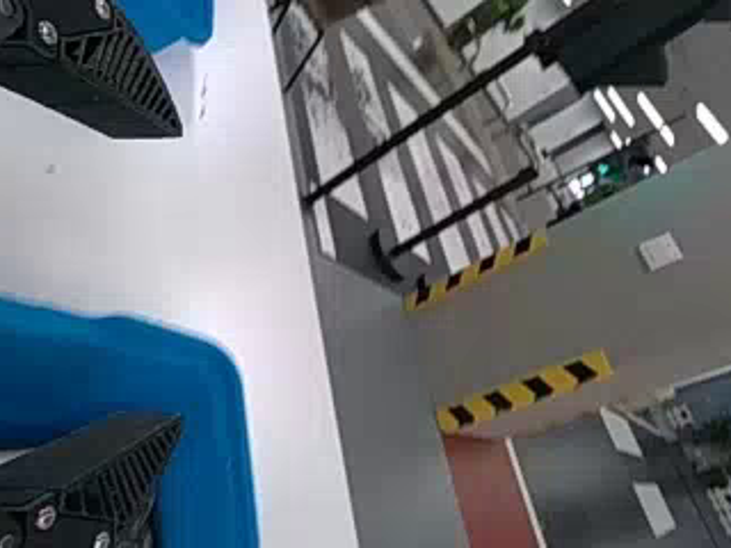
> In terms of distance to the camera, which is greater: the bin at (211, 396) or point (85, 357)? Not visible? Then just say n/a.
The bin at (211, 396).
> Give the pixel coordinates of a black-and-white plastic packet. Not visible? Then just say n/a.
n/a
